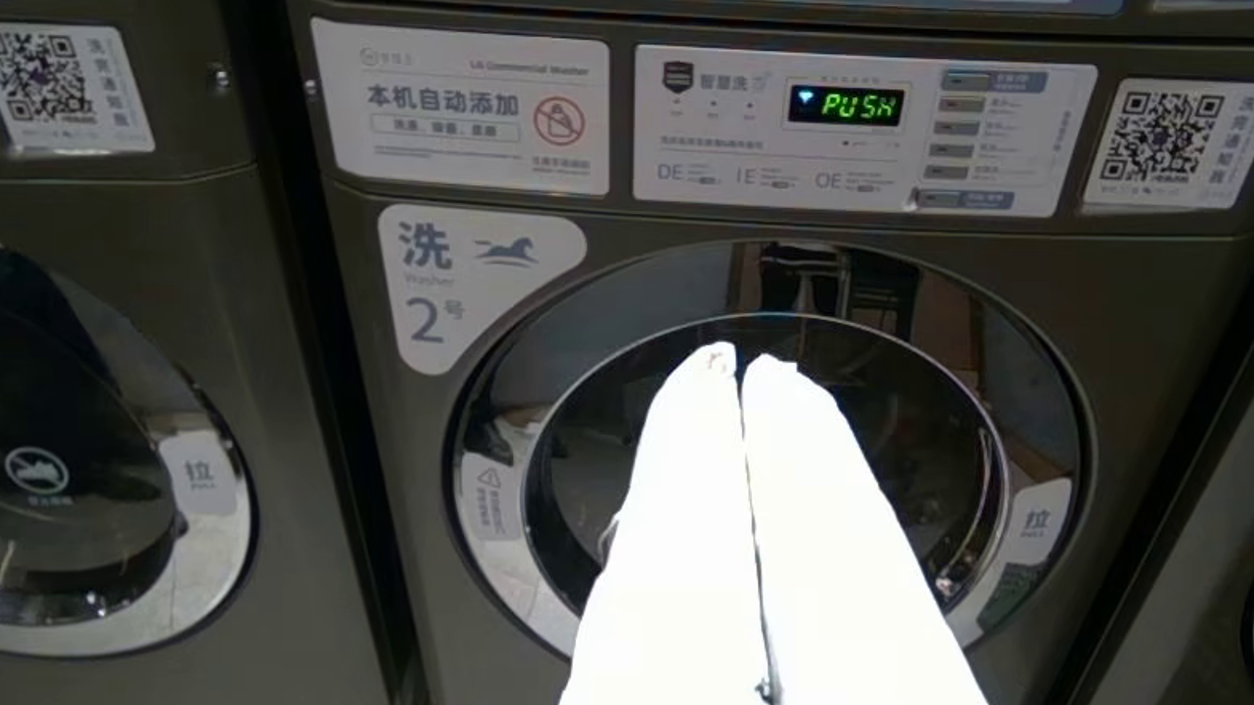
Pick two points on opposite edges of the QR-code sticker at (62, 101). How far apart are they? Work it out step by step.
Physical size ≈ 8.3 cm
Endpoints: (62, 26), (62, 149)
Size in the image = 149 - 26 = 123 px
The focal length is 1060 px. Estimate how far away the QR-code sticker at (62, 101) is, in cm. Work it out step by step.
Distance from the camera = focal length * physical size / size in the image = 1060 * 8.3 / 123 = 71.5 cm
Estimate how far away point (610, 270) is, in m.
0.751
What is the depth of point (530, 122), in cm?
67.6
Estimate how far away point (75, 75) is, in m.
0.687
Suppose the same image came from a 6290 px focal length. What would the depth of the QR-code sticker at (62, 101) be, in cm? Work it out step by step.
Distance from the camera = focal length * physical size / size in the image = 6290 * 8.3 / 123 = 424.4 cm
